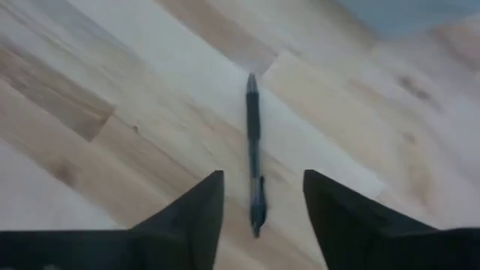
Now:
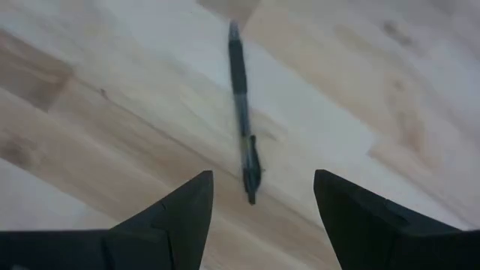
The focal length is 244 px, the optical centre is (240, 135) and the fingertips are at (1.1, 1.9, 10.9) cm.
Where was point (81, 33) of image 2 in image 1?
[123, 79]
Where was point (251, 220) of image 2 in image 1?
[255, 251]
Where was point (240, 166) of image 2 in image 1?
[248, 202]
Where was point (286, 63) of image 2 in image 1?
[300, 113]
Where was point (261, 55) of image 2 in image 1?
[278, 104]
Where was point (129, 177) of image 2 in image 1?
[151, 201]
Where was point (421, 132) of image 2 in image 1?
[429, 184]
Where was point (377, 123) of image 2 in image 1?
[384, 172]
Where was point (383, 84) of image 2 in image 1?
[392, 136]
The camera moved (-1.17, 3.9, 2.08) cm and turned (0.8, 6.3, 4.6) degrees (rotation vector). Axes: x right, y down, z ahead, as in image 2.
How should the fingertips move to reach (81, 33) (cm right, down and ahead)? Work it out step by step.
Match in image 1: (123, 79)
Lens distortion: small
Without the rotation = (123, 79) rotated by (-0.8, -6.3, -4.6) degrees = (84, 90)
Disparity in y = 90 - 33 = 57 px
Pixels from centre = 90 - 135 = -45 px
Depth = (focal length * move down - pixels from centre * move ahead) / disparity = (244 * 3.9 - (-45) * 2.08) / 57 = (951.6 - (-93.6)) / 57 = 1045.2 / 57 = 18.3 cm
Right of the camera ≈ -12.1 cm
Down from the camera ≈ -7.8 cm
From the fingertips = (right, down, depth) - fingertips = (-12.1, -7.8, 18.3) - (1.1, 1.9, 10.9) = (-13.2, -9.7, 7.4) cm
If I closed now, would that point be between the fingertips? no
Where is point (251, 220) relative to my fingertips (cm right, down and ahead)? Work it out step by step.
Match in image 1: (255, 251)
Lens distortion: small
Without the rotation = (255, 251) rotated by (-0.8, -6.3, -4.6) degrees = (238, 254)
Disparity in y = 254 - 220 = 34 px
Pixels from centre = 254 - 135 = 119 px
Depth = (focal length * move down - pixels from centre * move ahead) / disparity = (244 * 3.9 - 119 * 2.08) / 34 = (951.6 - 247.52) / 34 = 704.08 / 34 = 20.7 cm
Right of the camera = (x - centre x) * depth / focal length = (251 - 240) * 20.7 / 244 = 0.9 cm
Down from the camera = (y - centre y) * depth / focal length = (220 - 135) * 20.7 / 244 = 7.2 cm
From the fingertips = (right, down, depth) - fingertips = (0.9, 7.2, 20.7) - (1.1, 1.9, 10.9) = (-0.2, 5.3, 9.8) cm
If I closed now, would that point be between the fingertips? no
